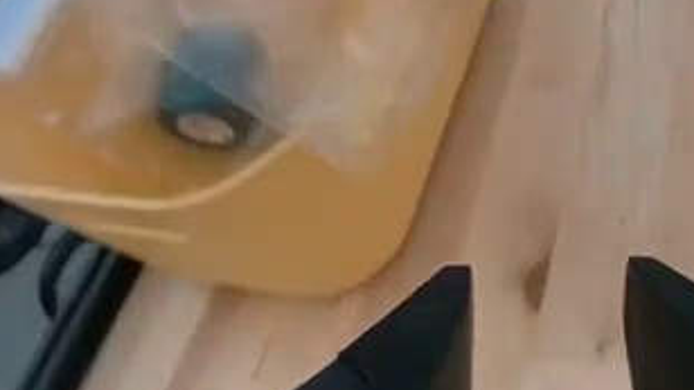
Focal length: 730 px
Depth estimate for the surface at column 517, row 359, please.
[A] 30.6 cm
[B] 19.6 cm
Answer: [A]
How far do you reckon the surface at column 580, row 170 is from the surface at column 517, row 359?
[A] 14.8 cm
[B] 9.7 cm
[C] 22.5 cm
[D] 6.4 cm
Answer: [B]
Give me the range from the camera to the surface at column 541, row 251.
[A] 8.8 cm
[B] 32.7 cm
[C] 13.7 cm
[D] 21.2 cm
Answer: [B]
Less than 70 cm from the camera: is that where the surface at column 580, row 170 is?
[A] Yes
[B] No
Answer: [A]
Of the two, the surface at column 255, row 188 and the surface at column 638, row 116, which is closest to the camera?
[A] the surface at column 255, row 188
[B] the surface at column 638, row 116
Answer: [A]
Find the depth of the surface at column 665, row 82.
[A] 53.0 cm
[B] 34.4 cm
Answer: [B]
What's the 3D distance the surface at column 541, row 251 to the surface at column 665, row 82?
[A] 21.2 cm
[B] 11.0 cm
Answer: [B]
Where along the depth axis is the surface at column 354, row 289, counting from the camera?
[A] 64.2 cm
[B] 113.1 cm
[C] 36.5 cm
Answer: [C]
